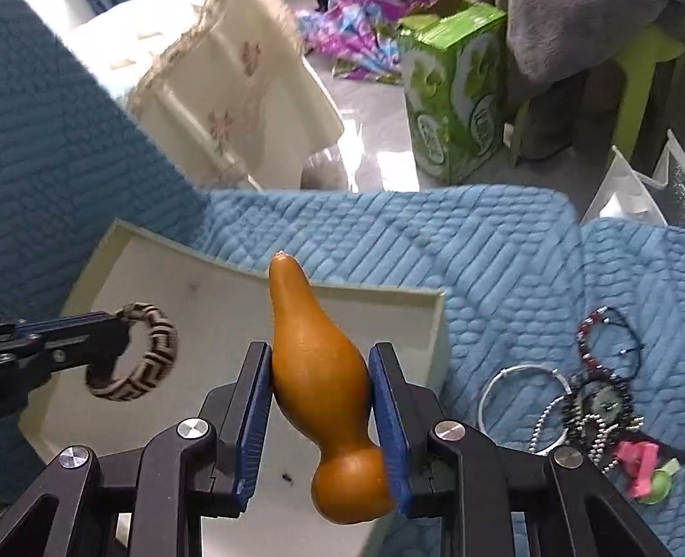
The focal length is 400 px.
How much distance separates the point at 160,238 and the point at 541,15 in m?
0.56

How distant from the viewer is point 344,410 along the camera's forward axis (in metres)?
0.10

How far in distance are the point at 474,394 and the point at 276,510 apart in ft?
0.51

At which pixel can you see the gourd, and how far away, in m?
(319,370), 0.105 m

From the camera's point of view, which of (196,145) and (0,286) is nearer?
(0,286)

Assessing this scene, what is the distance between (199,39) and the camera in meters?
0.42

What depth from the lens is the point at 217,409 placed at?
0.291 ft

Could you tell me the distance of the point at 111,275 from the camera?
26.6 cm

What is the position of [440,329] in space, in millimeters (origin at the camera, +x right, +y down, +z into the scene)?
(43, 23, 172)

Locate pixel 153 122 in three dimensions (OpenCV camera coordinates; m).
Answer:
(-0.199, -0.163, 0.364)

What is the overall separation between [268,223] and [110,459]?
310mm

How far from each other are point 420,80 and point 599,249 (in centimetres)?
48.3

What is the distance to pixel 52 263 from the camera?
0.800ft

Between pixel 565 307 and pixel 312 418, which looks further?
pixel 565 307

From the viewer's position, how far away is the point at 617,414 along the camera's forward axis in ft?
0.66

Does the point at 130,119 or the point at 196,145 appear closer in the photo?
the point at 130,119

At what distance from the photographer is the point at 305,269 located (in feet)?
1.09

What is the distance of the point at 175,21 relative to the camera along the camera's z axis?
39.9cm
